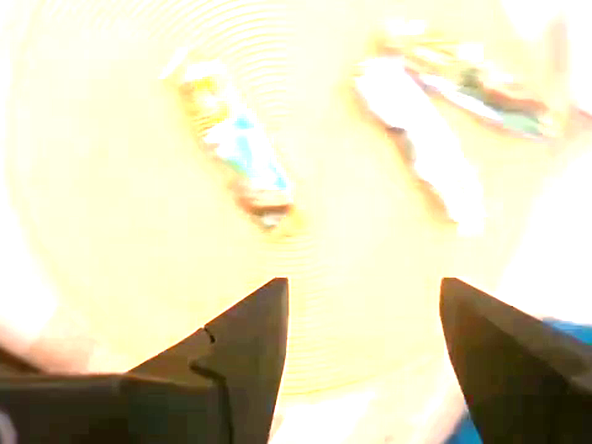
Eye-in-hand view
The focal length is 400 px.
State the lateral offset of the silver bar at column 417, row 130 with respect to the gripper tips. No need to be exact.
Something like 5 centimetres right.
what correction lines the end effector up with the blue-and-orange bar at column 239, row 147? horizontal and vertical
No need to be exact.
Go 7 centimetres left and 1 centimetre up.
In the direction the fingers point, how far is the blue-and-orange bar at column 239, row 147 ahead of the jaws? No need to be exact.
The blue-and-orange bar at column 239, row 147: 16 centimetres.
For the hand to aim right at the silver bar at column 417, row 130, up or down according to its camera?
Shift up.
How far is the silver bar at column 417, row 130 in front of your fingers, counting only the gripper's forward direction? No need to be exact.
16 centimetres in the pointing direction.
